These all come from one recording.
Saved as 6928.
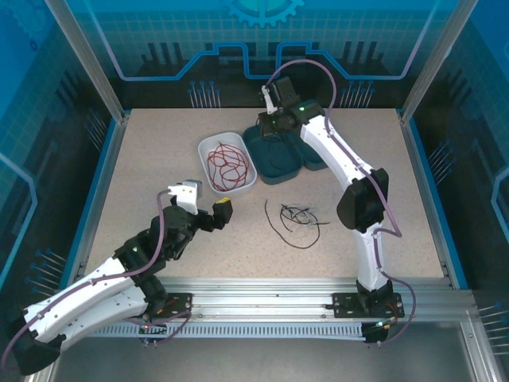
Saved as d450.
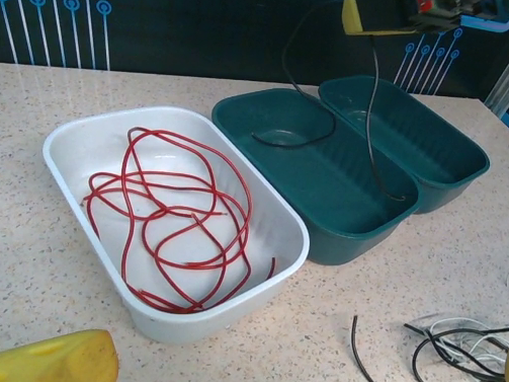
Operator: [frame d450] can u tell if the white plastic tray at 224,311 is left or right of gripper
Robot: Left
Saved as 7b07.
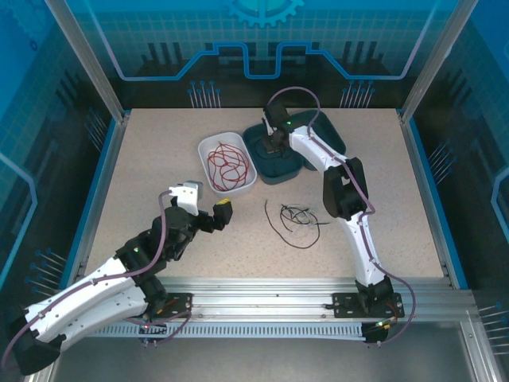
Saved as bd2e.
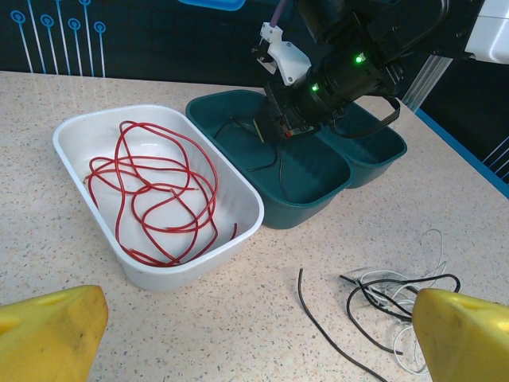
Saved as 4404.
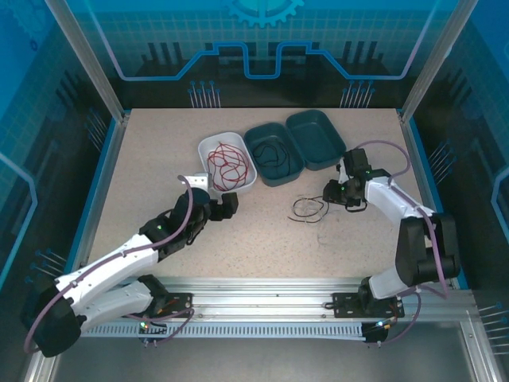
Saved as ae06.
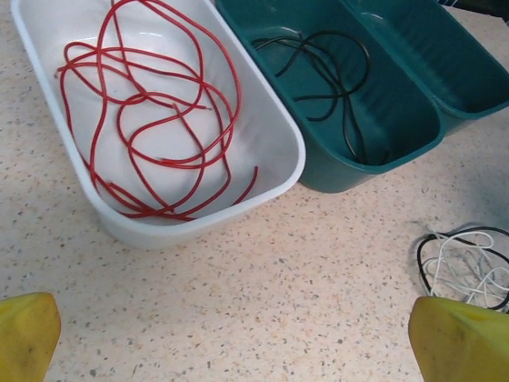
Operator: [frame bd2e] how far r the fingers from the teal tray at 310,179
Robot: 41.4 cm
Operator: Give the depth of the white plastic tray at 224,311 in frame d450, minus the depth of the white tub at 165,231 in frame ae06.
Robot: 7.5 cm
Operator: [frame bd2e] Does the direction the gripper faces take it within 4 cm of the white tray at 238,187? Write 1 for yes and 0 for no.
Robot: 0
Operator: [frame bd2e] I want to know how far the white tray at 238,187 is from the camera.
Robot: 37.1 cm
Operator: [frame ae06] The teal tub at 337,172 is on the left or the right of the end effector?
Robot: Right
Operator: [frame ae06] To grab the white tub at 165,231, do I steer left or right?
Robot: Left
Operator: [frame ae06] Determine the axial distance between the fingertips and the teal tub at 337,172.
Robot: 19.4 cm
